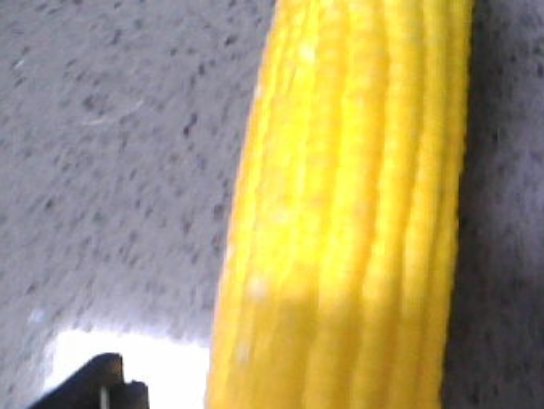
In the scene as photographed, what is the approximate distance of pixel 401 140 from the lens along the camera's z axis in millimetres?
161

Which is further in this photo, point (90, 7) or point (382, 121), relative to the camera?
point (90, 7)

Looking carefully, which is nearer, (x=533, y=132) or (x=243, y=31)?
(x=533, y=132)

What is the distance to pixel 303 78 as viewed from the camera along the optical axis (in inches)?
6.55

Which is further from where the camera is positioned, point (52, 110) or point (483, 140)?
point (52, 110)

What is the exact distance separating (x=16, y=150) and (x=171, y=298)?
0.061 m

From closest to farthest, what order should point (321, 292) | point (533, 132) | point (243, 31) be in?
point (321, 292), point (533, 132), point (243, 31)

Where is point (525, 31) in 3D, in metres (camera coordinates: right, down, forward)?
(0.065, -0.045, 0.199)

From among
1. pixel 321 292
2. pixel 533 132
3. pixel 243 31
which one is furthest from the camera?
pixel 243 31

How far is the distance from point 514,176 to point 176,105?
0.092m

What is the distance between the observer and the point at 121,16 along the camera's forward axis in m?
0.225

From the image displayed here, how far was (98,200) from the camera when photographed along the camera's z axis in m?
0.221

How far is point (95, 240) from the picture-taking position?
0.221 m

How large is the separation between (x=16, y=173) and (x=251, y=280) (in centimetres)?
9.4

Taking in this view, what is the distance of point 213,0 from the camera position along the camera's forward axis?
0.219 metres

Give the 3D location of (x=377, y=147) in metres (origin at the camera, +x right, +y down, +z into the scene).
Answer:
(0.022, -0.012, 0.161)

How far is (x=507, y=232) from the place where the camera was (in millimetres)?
195

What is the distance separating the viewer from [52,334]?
8.70 inches

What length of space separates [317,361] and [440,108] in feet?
0.192

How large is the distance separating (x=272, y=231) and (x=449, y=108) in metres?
0.047

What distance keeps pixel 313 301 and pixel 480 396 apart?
62 mm

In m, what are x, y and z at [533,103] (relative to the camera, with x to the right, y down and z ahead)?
(0.067, -0.026, 0.197)

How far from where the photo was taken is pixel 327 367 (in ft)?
0.515
